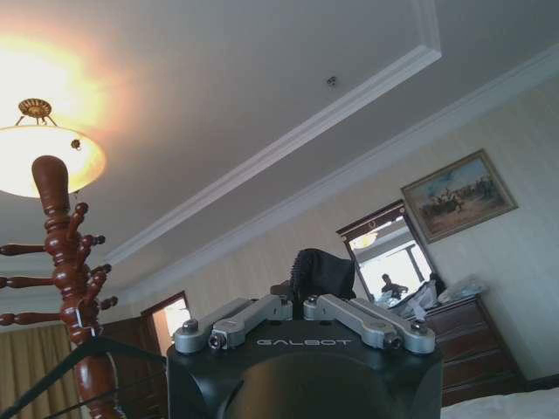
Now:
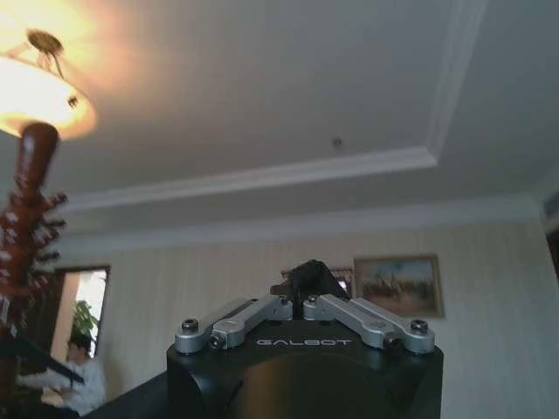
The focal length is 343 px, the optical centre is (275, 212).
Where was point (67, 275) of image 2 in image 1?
[154, 314]
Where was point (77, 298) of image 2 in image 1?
[170, 332]
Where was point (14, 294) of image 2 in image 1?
[80, 302]
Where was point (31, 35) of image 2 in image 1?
[22, 107]
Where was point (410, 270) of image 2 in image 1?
[461, 176]
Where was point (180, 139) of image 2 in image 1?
[188, 146]
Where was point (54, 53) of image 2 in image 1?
[48, 115]
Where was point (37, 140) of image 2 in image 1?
[47, 171]
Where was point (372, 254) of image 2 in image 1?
[417, 177]
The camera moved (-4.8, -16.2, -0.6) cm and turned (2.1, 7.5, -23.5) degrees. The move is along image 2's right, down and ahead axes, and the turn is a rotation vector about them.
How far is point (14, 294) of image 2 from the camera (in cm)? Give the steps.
In image 1: (80, 302)
Lens distortion: small
Corrected for the turn = (80, 302) rotated by (-2.1, -7.5, 23.5) degrees = (-10, 220)
Disparity in y = 220 − 294 = -74 px
Pixels from centre = 220 − 212 = 8 px
Depth = (focal length × move down − pixels from centre × move ahead) ÷ disparity = (343 × (-16.2) − 8 × (-0.6)) ÷ (-74) = (-5556.6 − (-4.8)) ÷ (-74) = -5551.8 ÷ (-74) = 75.0 cm
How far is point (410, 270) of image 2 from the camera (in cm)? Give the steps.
In image 1: (461, 176)
Lens distortion: small
Corrected for the turn = (461, 176) rotated by (-2.1, -7.5, 23.5) degrees = (404, 254)
Disparity in y = 254 − 270 = -16 px
Pixels from centre = 254 − 212 = 42 px
Depth = (focal length × move down − pixels from centre × move ahead) ÷ disparity = (343 × (-16.2) − 42 × (-0.6)) ÷ (-16) = (-5556.6 − (-25.2)) ÷ (-16) = -5531.4 ÷ (-16) = 345.7 cm
